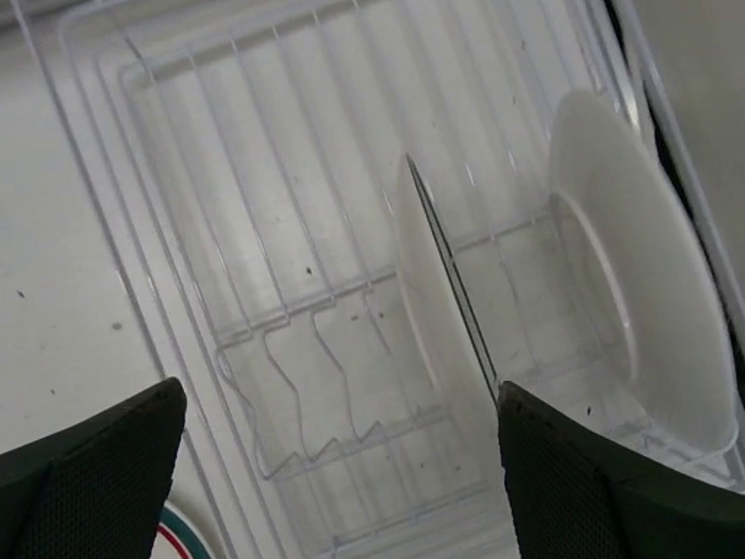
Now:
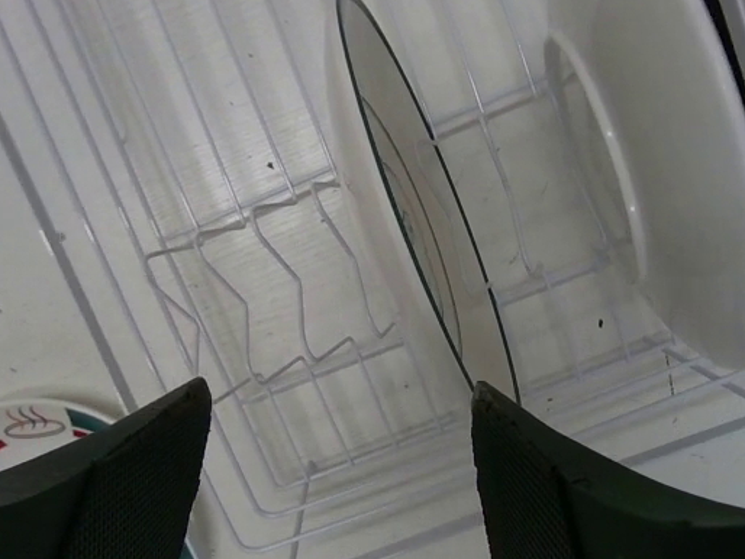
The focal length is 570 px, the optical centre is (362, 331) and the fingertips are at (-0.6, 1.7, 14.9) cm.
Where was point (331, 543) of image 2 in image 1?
out of view
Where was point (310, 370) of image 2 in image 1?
[343, 450]
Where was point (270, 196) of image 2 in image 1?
[311, 297]
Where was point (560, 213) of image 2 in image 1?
[554, 318]
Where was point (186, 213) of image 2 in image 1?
[234, 310]
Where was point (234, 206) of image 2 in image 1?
[280, 305]
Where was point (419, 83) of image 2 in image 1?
[439, 209]
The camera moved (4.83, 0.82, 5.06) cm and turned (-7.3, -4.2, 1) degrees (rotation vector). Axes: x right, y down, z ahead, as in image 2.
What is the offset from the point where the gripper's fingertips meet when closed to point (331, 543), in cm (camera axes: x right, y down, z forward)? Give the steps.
Match in image 1: out of view, so can't triangulate
Estimated depth ≈ 38.6 cm
Right of the camera ≈ -2.2 cm
Down from the camera ≈ 14.5 cm
Offset = (right, down, depth) − fingertips = (-2.2, 14.5, 38.6) − (-0.6, 1.7, 14.9) = (-1.6, 12.8, 23.7) cm
Between the fingers? no
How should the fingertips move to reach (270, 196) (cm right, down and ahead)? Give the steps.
Match in image 1: (311, 297)
Lens distortion: small
Corrected for the turn = (311, 297) rotated by (7.3, 4.2, -1) degrees = (351, 224)
Disparity in x = 351 − 270 = 81 px
Pixels from centre = 351 − 362 = -11 px
Depth = (focal length × move right − pixels from centre × move ahead) ÷ disparity = (570 × 4.83 − (-11) × 5.06) ÷ 81 = (2753.1 − (-55.66)) ÷ 81 = 2808.76 ÷ 81 = 34.7 cm
Right of the camera = (x − centre x) × depth ÷ focal length = (270 − 362) × 34.7 ÷ 570 = -5.6 cm
Down from the camera = (y − centre y) × depth ÷ focal length = (196 − 331) × 34.7 ÷ 570 = -8.2 cm
Offset = (right, down, depth) − fingertips = (-5.6, -8.2, 34.7) − (-0.6, 1.7, 14.9) = (-5.0, -9.9, 19.8) cm
Between the fingers? no
